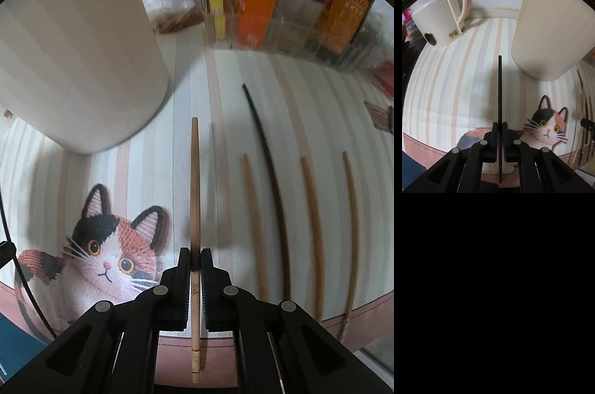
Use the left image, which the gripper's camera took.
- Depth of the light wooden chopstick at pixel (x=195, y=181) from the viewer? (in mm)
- 130 millimetres
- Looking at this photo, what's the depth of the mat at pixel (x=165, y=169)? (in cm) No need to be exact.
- 17 centimetres
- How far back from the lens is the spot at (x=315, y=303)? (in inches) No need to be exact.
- 6 inches
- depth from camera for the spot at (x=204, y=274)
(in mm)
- 93 millimetres
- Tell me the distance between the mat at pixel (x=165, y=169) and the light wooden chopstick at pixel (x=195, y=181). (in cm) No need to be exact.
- 5 centimetres
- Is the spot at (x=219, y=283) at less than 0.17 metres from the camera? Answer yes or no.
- yes
